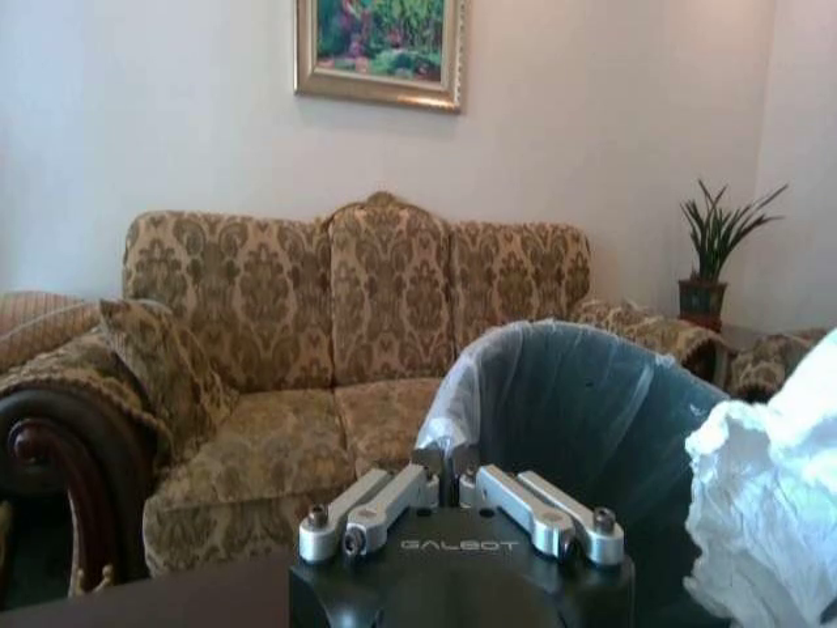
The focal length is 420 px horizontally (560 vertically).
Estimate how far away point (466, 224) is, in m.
1.980
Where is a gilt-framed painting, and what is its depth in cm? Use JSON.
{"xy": [381, 50], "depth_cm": 199.2}
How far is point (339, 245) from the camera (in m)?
1.772
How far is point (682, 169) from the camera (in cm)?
269.7
